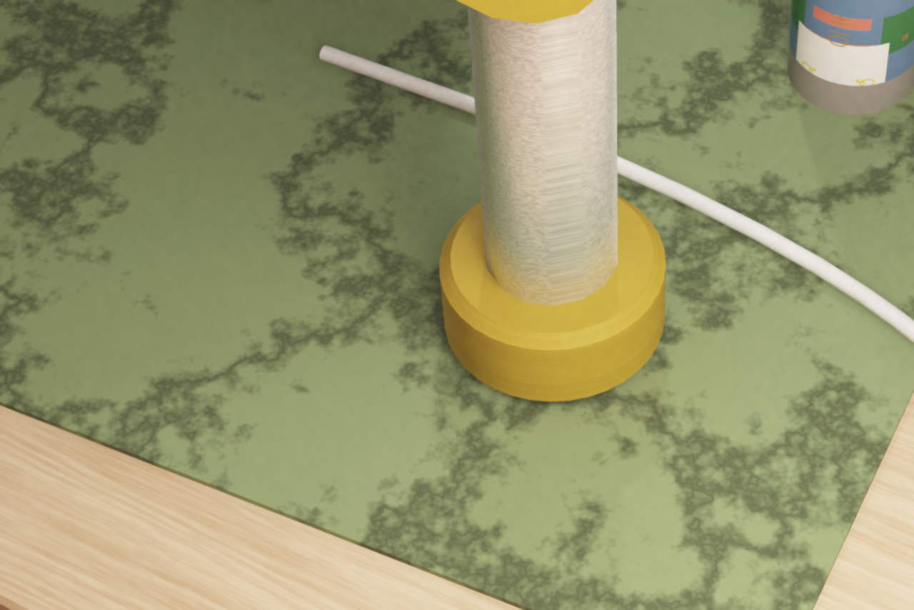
how far away is the point at (443, 42) from the camera in this shot
Report lengths in cm. -> About 86.3 cm from the camera.
how far away is the point at (63, 319) from the camera in this shot
Report lengths in cm. -> About 78.1 cm from the camera.
how far away is the point at (91, 550) from the camera in this shot
Report lengths in cm. -> About 71.9 cm from the camera.
how far away is the point at (589, 226) from the camera in this shot
Report lengths in cm. -> About 70.3 cm from the camera.
how far away is the point at (340, 66) from the camera in this shot
Report lengths in cm. -> About 85.4 cm from the camera.
